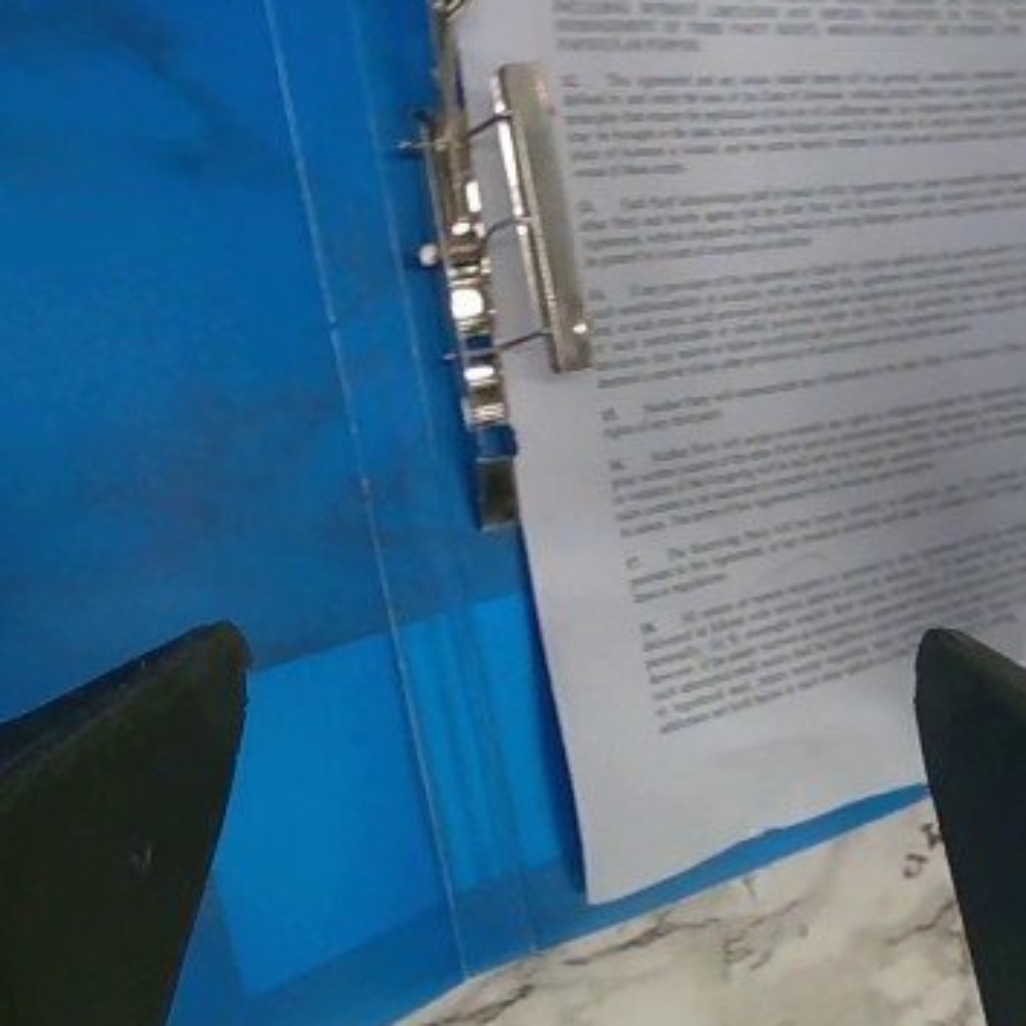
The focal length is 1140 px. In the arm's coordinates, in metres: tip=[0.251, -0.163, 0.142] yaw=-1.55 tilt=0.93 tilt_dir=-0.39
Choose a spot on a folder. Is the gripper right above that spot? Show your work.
Folder: at (82, 352)
Going straight down, the gripper lands at: (334, 568)
Offset right in the picture ≈ -0.052 m
Offset up in the picture ≈ 0.047 m
Picture right, in the arm's axes = (cos(yaw), sin(yaw)) = (cos(-1.55), sin(-1.55)) = (0.021, -1.000)
Picture up, in the arm's axes = (-sin(yaw), cos(yaw)) = (1.000, 0.021)
Move = offset right × picture right + offset up × picture up = -0.052 × (0.021, -1.000) + 0.047 × (1.000, 0.021) = (0.046, 0.053) m
New position = tip + move = (0.251, -0.163) + (0.046, 0.053) = (0.297, -0.110) m
Distance to move = √(0.046² + 0.053²) = 0.070 m
Lined up (within 0.02 m)? 0.070 ≥ 0.02, so no
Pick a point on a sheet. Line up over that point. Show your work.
Sheet: at (804, 18)
Going straight down, the gripper lands at: (334, 568)
Offset right in the picture ≈ 0.125 m
Offset up in the picture ≈ 0.143 m
Picture right, in the arm's axes = (cos(yaw), sin(yaw)) = (cos(-1.55), sin(-1.55)) = (0.021, -1.000)
Picture up, in the arm's axes = (-sin(yaw), cos(yaw)) = (1.000, 0.021)
Move = offset right × picture right + offset up × picture up = 0.125 × (0.021, -1.000) + 0.143 × (1.000, 0.021) = (0.146, -0.122) m
New position = tip + move = (0.251, -0.163) + (0.146, -0.122) = (0.397, -0.285) m
Distance to move = √(0.146² + (-0.122)²) = 0.190 m
Lined up already (within 0.02 m)? 0.190 ≥ 0.02, so no
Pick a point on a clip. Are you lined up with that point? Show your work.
Clip: at (540, 221)
Going straight down, the gripper lands at: (334, 568)
Offset right in the picture ≈ 0.040 m
Offset up in the picture ≈ 0.078 m
Picture right, in the arm's axes = (cos(yaw), sin(yaw)) = (cos(-1.55), sin(-1.55)) = (0.021, -1.000)
Picture up, in the arm's axes = (-sin(yaw), cos(yaw)) = (1.000, 0.021)
Move = offset right × picture right + offset up × picture up = 0.040 × (0.021, -1.000) + 0.078 × (1.000, 0.021) = (0.079, -0.038) m
New position = tip + move = (0.251, -0.163) + (0.079, -0.038) = (0.330, -0.201) m
Distance to move = √(0.079² + (-0.038)²) = 0.088 m
Lined up (within 0.02 m)? 0.088 ≥ 0.02, so no
